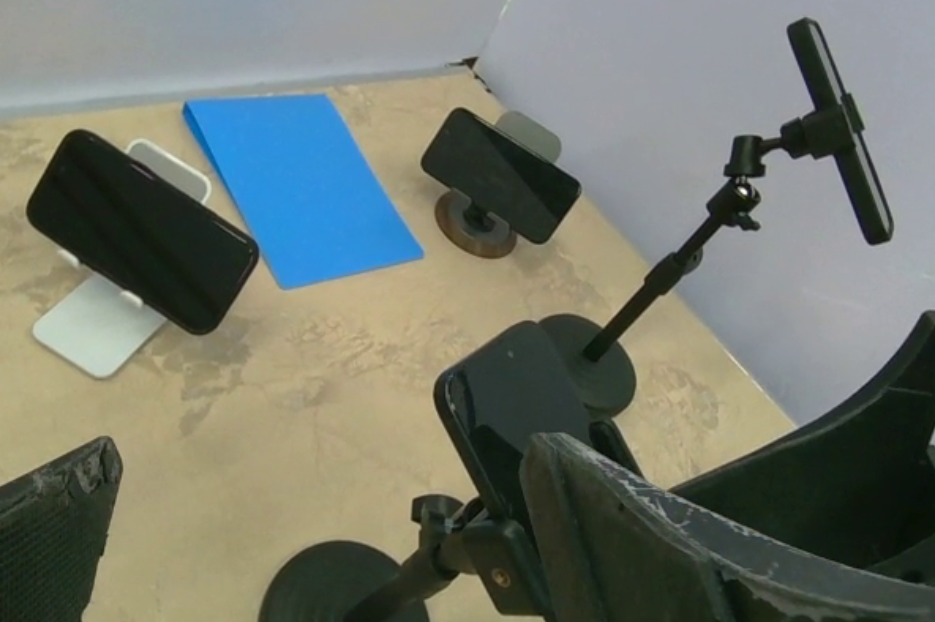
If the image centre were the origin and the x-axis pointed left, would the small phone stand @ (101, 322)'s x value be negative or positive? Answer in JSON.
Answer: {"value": "positive"}
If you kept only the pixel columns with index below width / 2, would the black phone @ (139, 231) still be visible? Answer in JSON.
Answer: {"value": "yes"}
